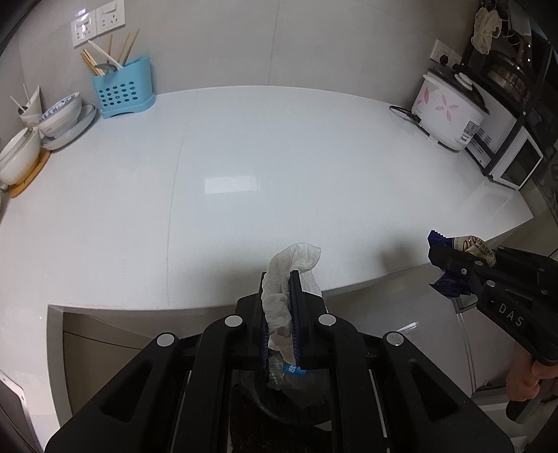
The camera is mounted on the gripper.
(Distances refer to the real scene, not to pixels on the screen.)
- the spot at (429, 84) / the spot at (261, 149) distance: 558 mm
- viewer distance to the spot at (261, 149): 346 mm
- the spot at (164, 178) camera distance: 289 mm
- the spot at (219, 257) camera depth: 234 mm
- Euclidean distance the spot at (219, 257) to the spot at (98, 230): 187 mm
